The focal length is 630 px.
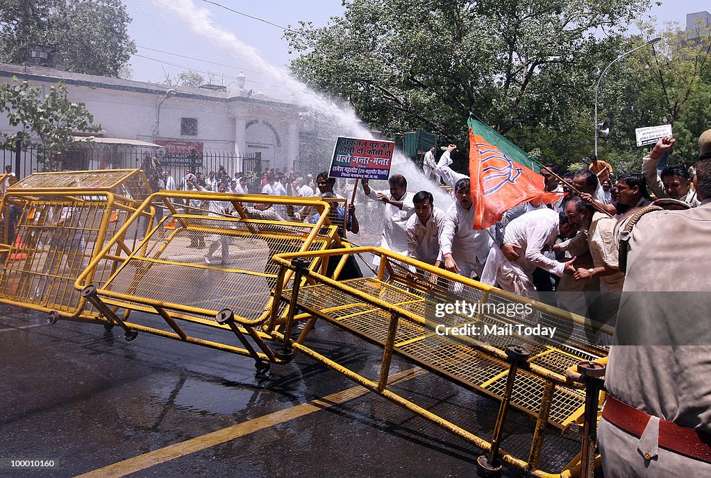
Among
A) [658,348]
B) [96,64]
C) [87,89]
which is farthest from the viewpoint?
[96,64]

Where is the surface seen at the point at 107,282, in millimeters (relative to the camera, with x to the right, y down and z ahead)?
(-2182, 385, 5504)

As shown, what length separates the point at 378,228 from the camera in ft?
54.6

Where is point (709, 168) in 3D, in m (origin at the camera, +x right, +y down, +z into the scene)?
(1.12, -0.22, 1.98)

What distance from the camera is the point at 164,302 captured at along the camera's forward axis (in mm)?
4855

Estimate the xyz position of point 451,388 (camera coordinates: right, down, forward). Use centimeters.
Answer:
(77, 120, 503)

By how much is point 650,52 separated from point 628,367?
30.4 m

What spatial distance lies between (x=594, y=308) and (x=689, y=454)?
3.28 meters

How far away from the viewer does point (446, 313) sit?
4.56 m

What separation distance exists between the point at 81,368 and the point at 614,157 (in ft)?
61.4

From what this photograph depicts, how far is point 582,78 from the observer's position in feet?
55.8

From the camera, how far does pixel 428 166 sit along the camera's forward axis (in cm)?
946

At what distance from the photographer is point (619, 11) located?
54.4 feet

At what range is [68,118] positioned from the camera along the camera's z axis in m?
16.4

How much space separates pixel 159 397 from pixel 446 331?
7.49ft

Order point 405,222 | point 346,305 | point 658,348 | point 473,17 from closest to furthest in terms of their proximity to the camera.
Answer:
point 658,348 → point 346,305 → point 405,222 → point 473,17

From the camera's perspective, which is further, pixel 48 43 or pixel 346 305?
pixel 48 43

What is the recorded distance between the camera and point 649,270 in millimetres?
1952

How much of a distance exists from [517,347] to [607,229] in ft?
6.69

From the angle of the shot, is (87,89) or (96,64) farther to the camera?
(96,64)

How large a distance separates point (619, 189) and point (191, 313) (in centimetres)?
352

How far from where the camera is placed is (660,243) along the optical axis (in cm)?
195

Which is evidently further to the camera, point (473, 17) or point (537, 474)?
point (473, 17)
